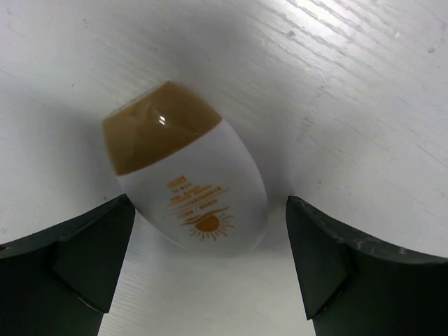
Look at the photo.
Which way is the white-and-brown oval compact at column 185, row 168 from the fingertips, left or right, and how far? left by 9 mm
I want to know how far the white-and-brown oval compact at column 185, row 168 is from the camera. 123 mm
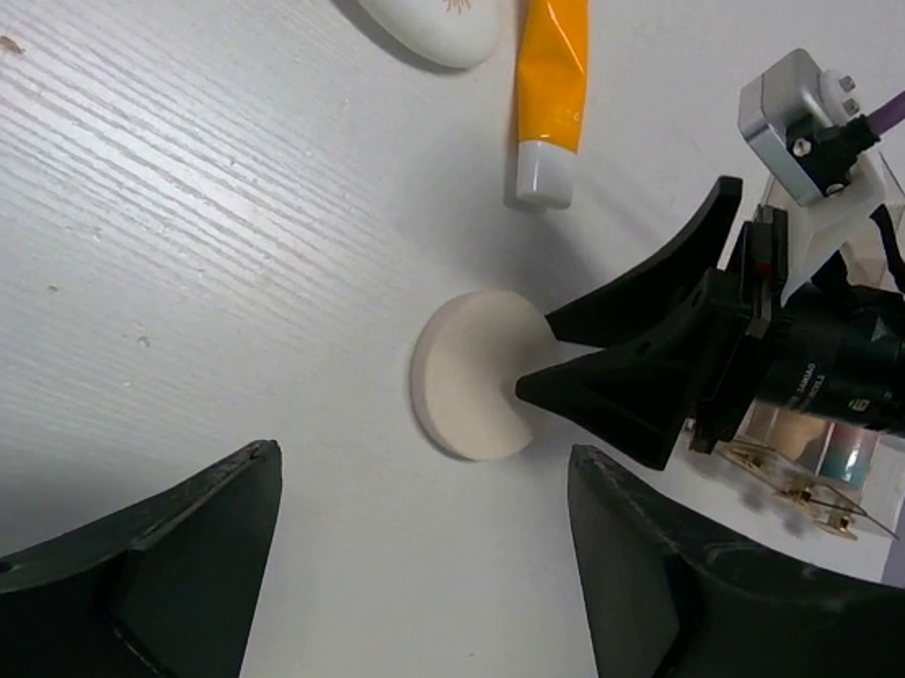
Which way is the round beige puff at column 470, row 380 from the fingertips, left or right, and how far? right by 17 mm
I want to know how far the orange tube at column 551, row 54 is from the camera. 319 mm
